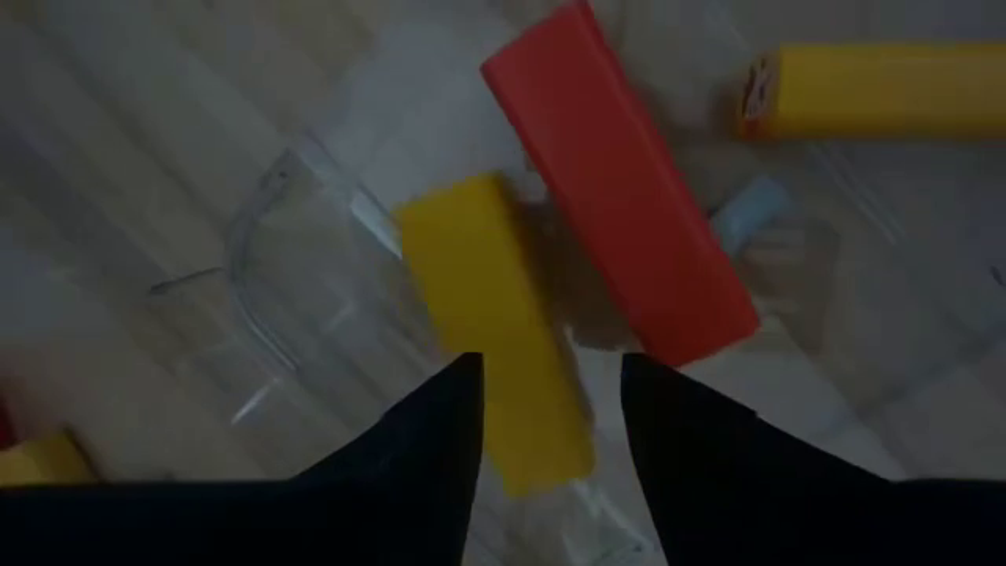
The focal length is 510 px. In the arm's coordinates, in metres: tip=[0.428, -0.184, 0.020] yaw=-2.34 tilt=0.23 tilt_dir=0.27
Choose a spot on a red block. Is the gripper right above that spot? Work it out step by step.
Red block: pixel (620, 213)
Spot straight below the gripper: (558, 362)
Offset right in the image ~ 0.011 m
Offset up in the image ~ 0.034 m
Image right, in the arm's axes = (cos(yaw), sin(yaw)) = (cos(-2.34), sin(-2.34)) = (-0.696, -0.718)
Image up, in the arm's axes = (-sin(yaw), cos(yaw)) = (0.718, -0.696)
Move = offset right * image right + offset up * image up = 0.011 * (-0.696, -0.718) + 0.034 * (0.718, -0.696) = (0.017, -0.032) m
Goal = tip + move = (0.428, -0.184) + (0.017, -0.032) = (0.445, -0.216) m
Distance to move = sqrt(0.017**2 + (-0.032)**2) = 0.036 m
Lined up (within 0.02 m)? 0.036 >= 0.02, so no
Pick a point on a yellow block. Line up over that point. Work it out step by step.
Yellow block: pixel (495, 346)
Spot straight below the gripper: (558, 362)
Offset right in the image ~ -0.014 m
Offset up in the image ~ 0.003 m
Image right, in the arm's axes = (cos(yaw), sin(yaw)) = (cos(-2.34), sin(-2.34)) = (-0.696, -0.718)
Image up, in the arm's axes = (-sin(yaw), cos(yaw)) = (0.718, -0.696)
Move = offset right * image right + offset up * image up = -0.014 * (-0.696, -0.718) + 0.003 * (0.718, -0.696) = (0.012, 0.008) m
Goal = tip + move = (0.428, -0.184) + (0.012, 0.008) = (0.440, -0.176) m
Distance to move = sqrt(0.012**2 + 0.008**2) = 0.014 m
Lined up before moving (within 0.02 m)? 0.014 < 0.02, so yes
